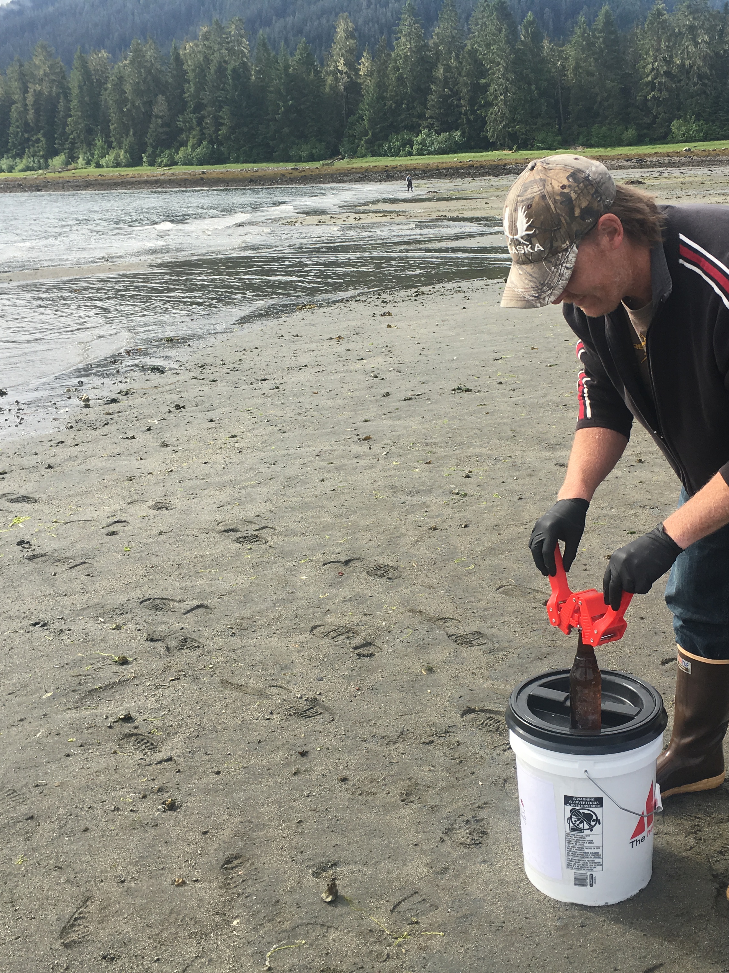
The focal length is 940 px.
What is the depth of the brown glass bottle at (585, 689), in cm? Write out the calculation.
Edge pixels: (579, 635), (579, 733)
Actual size: about 26.5 cm
Size in pixels = 733 - 635 = 98 px
Depth = focal length * actual size / size in pixels = 940 * 26.5 / 98 = 254.2 cm
